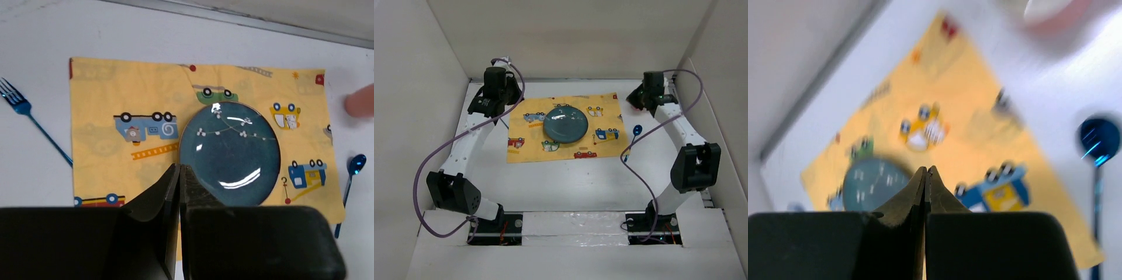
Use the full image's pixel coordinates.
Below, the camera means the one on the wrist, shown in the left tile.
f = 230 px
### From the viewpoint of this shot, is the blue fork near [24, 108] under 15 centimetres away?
no

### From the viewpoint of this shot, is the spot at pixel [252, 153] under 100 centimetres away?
yes

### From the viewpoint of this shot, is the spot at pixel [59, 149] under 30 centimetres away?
no

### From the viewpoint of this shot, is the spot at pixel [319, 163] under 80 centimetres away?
yes

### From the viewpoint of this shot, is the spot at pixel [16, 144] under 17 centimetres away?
no

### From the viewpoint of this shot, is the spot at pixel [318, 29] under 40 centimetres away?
no

